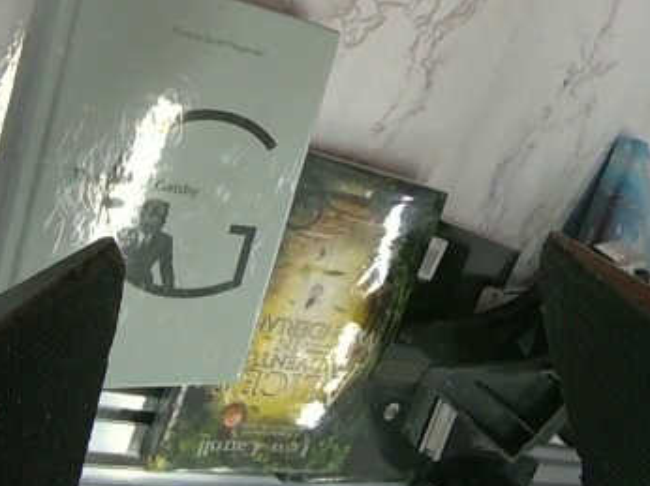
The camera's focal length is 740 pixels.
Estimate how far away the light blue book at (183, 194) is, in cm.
39.4
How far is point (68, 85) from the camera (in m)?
0.337
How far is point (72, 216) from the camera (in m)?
0.359
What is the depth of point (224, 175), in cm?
39.7
